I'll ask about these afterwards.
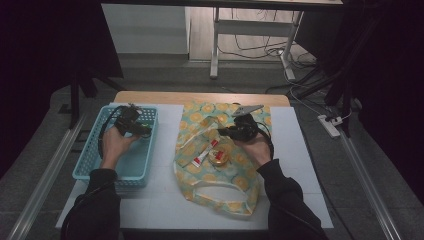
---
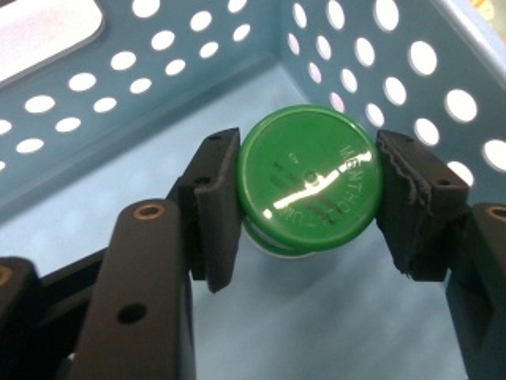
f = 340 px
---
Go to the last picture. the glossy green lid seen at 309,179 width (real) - 4.0 cm
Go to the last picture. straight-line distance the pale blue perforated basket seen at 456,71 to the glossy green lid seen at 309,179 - 4.4 cm
